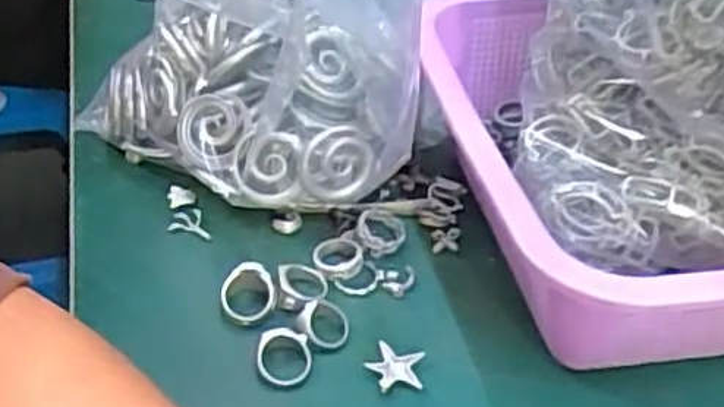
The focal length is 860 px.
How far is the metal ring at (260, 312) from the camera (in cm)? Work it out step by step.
Opposite edges: (249, 261), (249, 326)
Physical size ≈ 2.9 cm
Size in the image = 326 − 261 = 65 px
Depth = focal length × physical size ÷ size in the image = 860 × 2.9 ÷ 65 = 38.4 cm
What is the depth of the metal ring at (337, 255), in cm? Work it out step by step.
Opposite edges: (311, 257), (363, 257)
Physical size ≈ 2.5 cm
Size in the image = 363 − 311 = 52 px
Depth = focal length × physical size ÷ size in the image = 860 × 2.5 ÷ 52 = 41.3 cm
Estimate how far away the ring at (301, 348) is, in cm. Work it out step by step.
Opposite edges: (284, 327), (284, 388)
Physical size ≈ 2.6 cm
Size in the image = 388 − 327 = 61 px
Depth = focal length × physical size ÷ size in the image = 860 × 2.6 ÷ 61 = 36.7 cm
